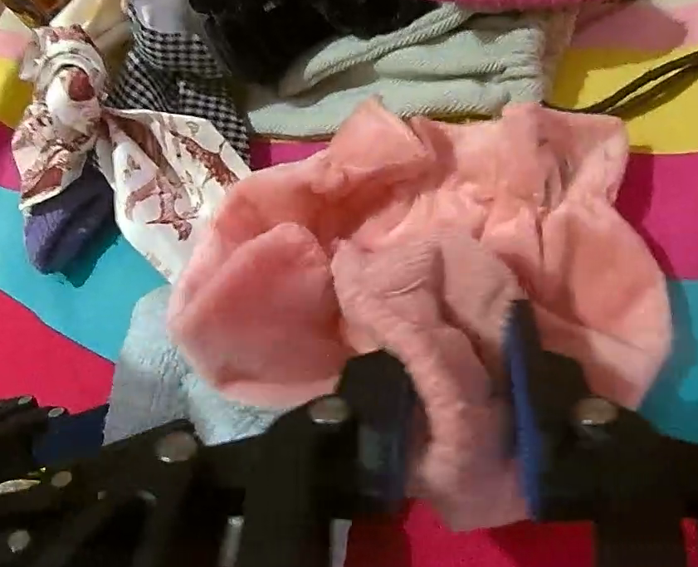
> How far is the spot at (x=259, y=397) from the spot at (x=333, y=339)?
a: 5 inches b: 3 inches c: 2 inches d: 1 inch
d
> How far does the spot at (x=259, y=397) lie from the point of view of this shot?
a: 3 inches b: 5 inches
b
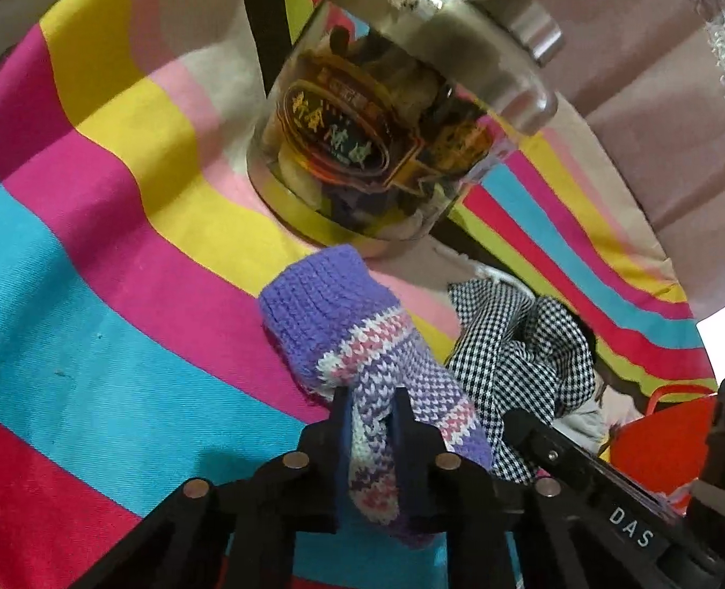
> How far is the spot at (x=134, y=490) from the spot at (x=168, y=372)?
a: 4 inches b: 2 inches
b
> How far does the spot at (x=474, y=133) lie from the point of view of this shot?
a: 10 inches b: 5 inches c: 48 inches d: 22 inches
b
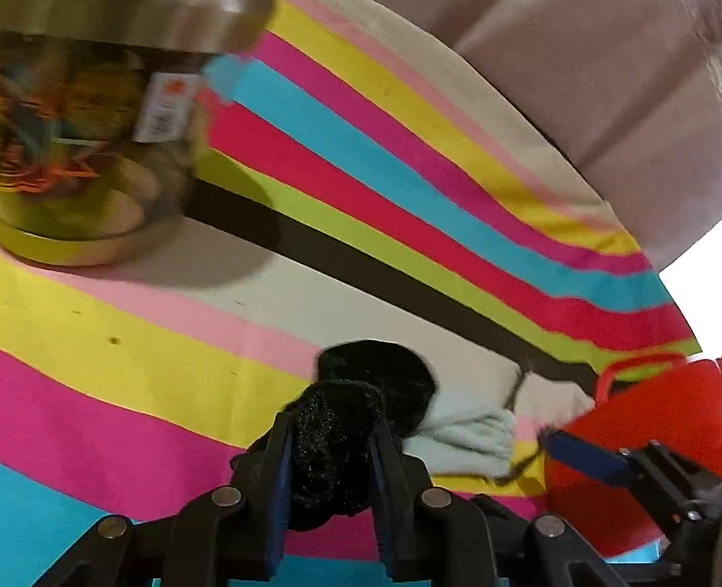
> How far is the spot at (x=353, y=249) from the spot at (x=414, y=6)?
a: 6 inches b: 9 inches c: 19 inches d: 13 inches
d
> How far does the spot at (x=57, y=102) lie from the point of view of this shot?
a: 3 inches b: 2 inches
a
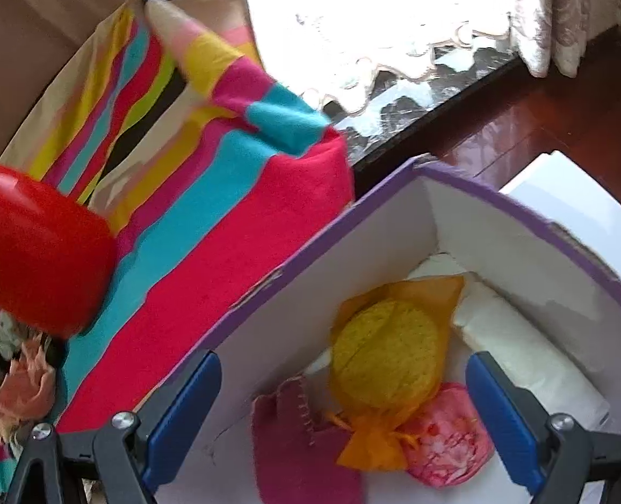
> How far is the spot at (x=134, y=387) from the spot at (x=360, y=127)?
a: 35 inches b: 21 inches
a
> How far does the spot at (x=360, y=127) lie from the point of view of this shot?
a: 264 inches b: 70 inches c: 136 inches d: 36 inches
d
